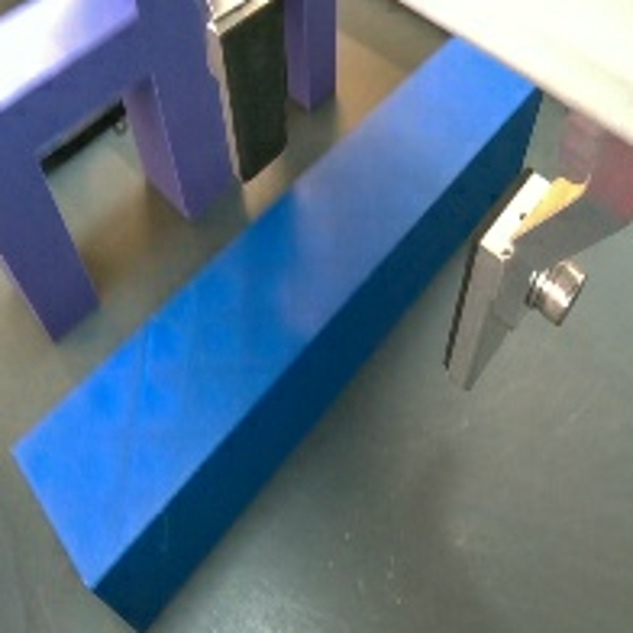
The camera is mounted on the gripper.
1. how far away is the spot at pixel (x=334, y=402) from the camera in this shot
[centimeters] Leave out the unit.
17.1
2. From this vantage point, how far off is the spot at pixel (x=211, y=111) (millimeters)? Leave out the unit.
196
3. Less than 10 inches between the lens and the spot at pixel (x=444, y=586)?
yes
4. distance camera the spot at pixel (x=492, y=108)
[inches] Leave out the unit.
7.2
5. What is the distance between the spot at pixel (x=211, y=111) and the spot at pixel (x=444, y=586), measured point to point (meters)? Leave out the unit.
0.150
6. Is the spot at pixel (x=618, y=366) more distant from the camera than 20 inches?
no
